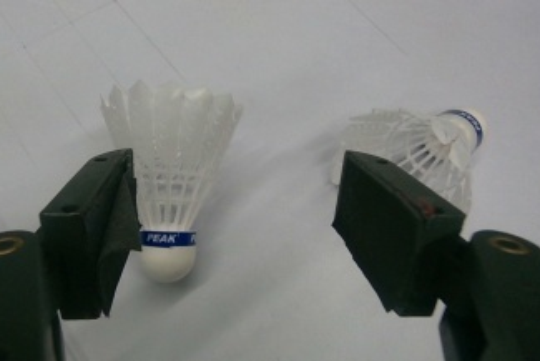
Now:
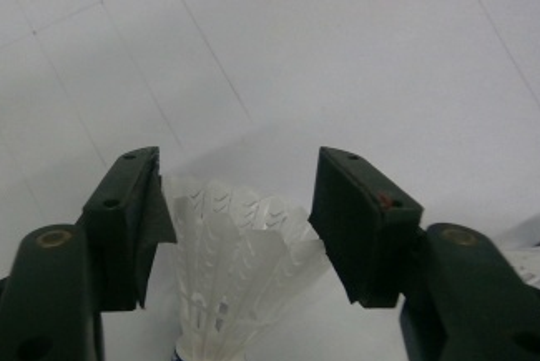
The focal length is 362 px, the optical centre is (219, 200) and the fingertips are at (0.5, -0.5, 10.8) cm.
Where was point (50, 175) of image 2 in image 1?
[40, 136]
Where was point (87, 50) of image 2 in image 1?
[62, 53]
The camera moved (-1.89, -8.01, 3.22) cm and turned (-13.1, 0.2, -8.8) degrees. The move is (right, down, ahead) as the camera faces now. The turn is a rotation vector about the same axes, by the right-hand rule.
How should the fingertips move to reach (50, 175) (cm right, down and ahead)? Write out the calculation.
In image 1: (40, 136)
Lens distortion: small
Without the rotation = (40, 136) rotated by (13.1, -0.2, 8.8) degrees = (44, 15)
Shift in y = 15 - 175 = -160 px
Pixels from centre = 15 - 200 = -185 px
Depth = (focal length * move down - pixels from centre * move ahead) / shift = (362 * (-8.01) - (-185) * 3.22) / (-160) = (-2899.62 - (-595.7)) / (-160) = -2303.92 / (-160) = 14.4 cm
Right of the camera = (x - centre x) * depth / focal length = (50 - 219) * 14.4 / 362 = -6.7 cm
Down from the camera = (y - centre y) * depth / focal length = (175 - 200) * 14.4 / 362 = -1.0 cm
From the fingertips = (right, down, depth) - fingertips = (-6.7, -1.0, 14.4) - (0.5, -0.5, 10.8) = (-7.2, -0.5, 3.6) cm
Would the fingertips close on that exact spot? no
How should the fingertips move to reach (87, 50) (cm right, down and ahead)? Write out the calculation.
In image 1: (62, 53)
Lens distortion: small
Without the rotation = (62, 53) rotated by (13.1, -0.2, 8.8) degrees = (73, -83)
Shift in y = -83 - 50 = -133 px
Pixels from centre = -83 - 200 = -283 px
Depth = (focal length * move down - pixels from centre * move ahead) / shift = (362 * (-8.01) - (-283) * 3.22) / (-133) = (-2899.62 - (-911.26)) / (-133) = -1988.36 / (-133) = 15.0 cm
Right of the camera = (x - centre x) * depth / focal length = (87 - 219) * 15.0 / 362 = -5.5 cm
Down from the camera = (y - centre y) * depth / focal length = (50 - 200) * 15.0 / 362 = -6.2 cm
From the fingertips = (right, down, depth) - fingertips = (-5.5, -6.2, 15.0) - (0.5, -0.5, 10.8) = (-6.0, -5.7, 4.2) cm
Would the fingertips close on that exact spot? no
